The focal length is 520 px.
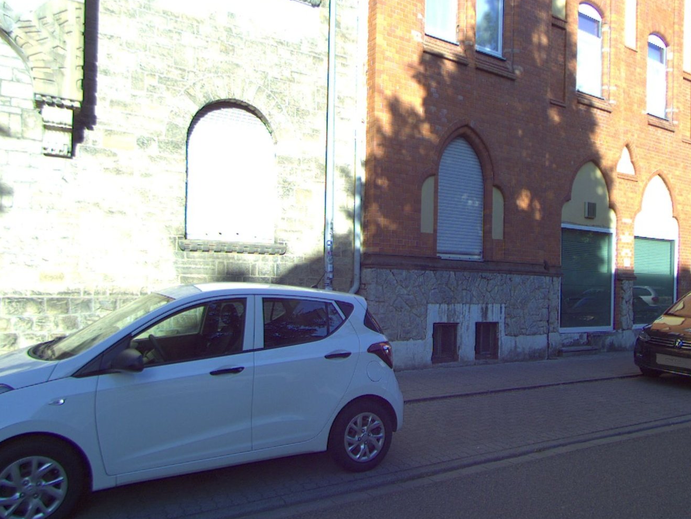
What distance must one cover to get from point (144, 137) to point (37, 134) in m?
1.27

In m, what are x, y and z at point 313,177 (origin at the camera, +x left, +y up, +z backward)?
(0.50, 1.26, -8.33)

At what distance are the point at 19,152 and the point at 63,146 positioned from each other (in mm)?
483

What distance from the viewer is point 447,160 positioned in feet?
31.8

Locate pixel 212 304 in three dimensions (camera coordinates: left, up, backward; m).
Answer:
(1.25, -0.41, -4.88)

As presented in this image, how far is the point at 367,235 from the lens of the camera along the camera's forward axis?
28.0 feet

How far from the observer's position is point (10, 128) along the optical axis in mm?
6266

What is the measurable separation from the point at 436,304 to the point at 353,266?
1.69m

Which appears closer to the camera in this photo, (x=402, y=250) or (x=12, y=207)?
(x=12, y=207)

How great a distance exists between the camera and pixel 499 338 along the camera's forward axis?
987cm

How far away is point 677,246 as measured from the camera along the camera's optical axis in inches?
541

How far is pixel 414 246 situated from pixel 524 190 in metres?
2.97

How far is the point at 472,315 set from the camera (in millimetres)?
9532

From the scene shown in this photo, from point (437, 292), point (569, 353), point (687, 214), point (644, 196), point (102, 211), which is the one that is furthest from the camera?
point (687, 214)

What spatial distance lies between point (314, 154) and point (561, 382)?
17.0 feet

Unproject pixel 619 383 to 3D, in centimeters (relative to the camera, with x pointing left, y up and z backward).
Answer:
(-422, -184, -791)

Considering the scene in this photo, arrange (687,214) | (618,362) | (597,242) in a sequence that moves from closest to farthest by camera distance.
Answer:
(618,362) < (687,214) < (597,242)

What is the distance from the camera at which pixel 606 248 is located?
12367 millimetres

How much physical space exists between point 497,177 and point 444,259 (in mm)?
2036

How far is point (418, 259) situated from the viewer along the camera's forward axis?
895cm

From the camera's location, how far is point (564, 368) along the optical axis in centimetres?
880

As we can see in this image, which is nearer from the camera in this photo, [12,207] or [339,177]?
[12,207]
